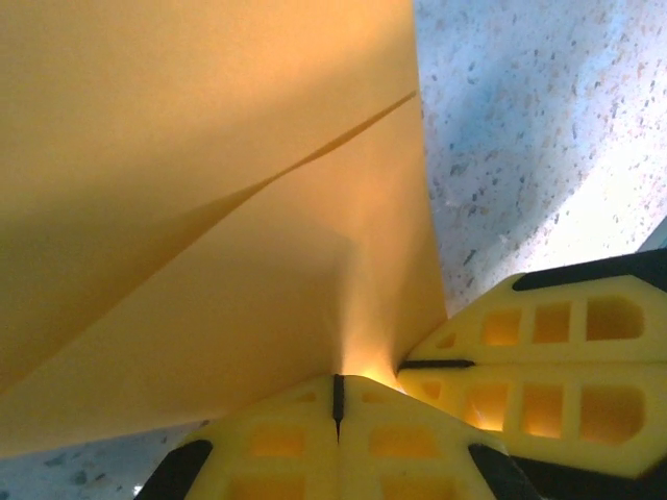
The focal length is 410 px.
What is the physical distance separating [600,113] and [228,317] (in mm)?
135

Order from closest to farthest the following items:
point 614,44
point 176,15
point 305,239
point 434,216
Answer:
point 176,15 < point 305,239 < point 434,216 < point 614,44

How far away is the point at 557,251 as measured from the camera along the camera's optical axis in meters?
0.150

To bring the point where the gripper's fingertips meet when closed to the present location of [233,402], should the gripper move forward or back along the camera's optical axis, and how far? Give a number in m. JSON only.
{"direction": "back", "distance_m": 0.019}

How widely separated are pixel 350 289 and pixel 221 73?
47 mm

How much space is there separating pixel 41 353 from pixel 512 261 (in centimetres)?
12.4

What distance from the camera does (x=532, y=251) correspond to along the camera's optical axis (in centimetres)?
13.6

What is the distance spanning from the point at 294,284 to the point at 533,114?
8.1 centimetres

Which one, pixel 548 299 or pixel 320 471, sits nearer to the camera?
pixel 320 471

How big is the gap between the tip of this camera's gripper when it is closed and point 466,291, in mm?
51

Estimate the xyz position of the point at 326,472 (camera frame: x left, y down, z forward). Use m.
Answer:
(0.001, 0.030, 0.055)

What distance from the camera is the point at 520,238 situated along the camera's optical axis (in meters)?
0.128

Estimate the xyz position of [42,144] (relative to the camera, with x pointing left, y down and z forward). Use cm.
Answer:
(3.4, -1.2, 4.6)

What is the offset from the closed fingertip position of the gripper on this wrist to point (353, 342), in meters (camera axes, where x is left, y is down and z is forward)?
(-0.003, -0.014, -0.003)

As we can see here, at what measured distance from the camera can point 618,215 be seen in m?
0.178

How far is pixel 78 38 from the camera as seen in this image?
0.045 metres

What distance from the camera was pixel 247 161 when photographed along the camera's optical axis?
6.1 cm

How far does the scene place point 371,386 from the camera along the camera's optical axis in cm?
8.2

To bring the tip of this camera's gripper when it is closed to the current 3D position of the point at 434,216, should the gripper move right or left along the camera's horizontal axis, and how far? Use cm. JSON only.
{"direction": "right", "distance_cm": 2.3}

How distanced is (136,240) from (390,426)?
50 mm

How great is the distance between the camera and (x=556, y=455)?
0.070m

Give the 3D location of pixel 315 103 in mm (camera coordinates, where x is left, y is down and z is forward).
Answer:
(3, -23, 64)

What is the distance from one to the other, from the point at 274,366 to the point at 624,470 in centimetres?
6.0

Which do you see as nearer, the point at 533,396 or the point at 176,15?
the point at 176,15

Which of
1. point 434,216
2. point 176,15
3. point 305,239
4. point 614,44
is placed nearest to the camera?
point 176,15

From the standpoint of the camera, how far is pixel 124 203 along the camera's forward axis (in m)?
0.053

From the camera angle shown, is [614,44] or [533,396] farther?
[614,44]
